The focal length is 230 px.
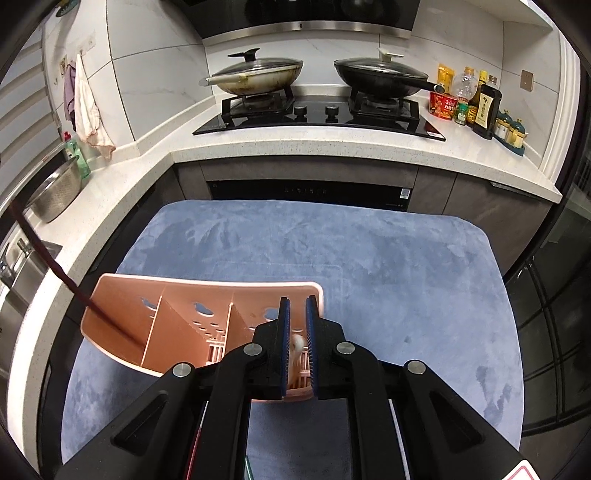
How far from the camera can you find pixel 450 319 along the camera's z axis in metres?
0.246

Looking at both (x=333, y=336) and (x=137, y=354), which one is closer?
(x=333, y=336)

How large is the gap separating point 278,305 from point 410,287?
21.6 centimetres

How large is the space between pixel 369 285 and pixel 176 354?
0.801ft

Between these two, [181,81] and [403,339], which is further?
[181,81]

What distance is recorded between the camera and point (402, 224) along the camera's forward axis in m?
0.364

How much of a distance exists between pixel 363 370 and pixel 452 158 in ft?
1.929

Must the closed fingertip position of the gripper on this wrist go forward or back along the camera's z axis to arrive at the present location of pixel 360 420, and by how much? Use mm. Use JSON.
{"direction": "back", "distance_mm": 85}

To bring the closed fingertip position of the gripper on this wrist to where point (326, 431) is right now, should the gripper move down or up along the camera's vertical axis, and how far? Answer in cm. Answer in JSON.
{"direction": "down", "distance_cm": 15.4}

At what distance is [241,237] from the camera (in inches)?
14.49

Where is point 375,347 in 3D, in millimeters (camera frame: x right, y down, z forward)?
(91, 116, 238)

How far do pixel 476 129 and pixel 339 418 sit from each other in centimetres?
102.0

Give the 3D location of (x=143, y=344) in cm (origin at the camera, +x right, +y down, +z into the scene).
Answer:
(-16.1, 10.1, 18.5)

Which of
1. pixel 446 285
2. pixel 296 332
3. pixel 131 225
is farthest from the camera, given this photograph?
pixel 131 225

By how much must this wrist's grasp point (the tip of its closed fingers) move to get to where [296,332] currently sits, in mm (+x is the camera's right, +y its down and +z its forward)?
(-1, 28, 40)

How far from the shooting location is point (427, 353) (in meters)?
0.223

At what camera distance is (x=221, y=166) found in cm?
58.3

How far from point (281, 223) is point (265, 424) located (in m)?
0.300

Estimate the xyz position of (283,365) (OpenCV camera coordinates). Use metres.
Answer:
(-0.005, 0.040, 0.072)

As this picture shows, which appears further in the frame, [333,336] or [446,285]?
[446,285]

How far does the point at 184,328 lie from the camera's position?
0.182m

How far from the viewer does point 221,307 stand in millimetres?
160

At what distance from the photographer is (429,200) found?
0.566m

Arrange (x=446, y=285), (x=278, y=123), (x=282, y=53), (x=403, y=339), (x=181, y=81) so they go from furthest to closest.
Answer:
(x=282, y=53), (x=181, y=81), (x=278, y=123), (x=446, y=285), (x=403, y=339)

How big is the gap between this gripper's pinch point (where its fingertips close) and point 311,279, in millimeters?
180

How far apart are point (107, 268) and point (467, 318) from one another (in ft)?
2.221

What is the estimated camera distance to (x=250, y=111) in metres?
0.664
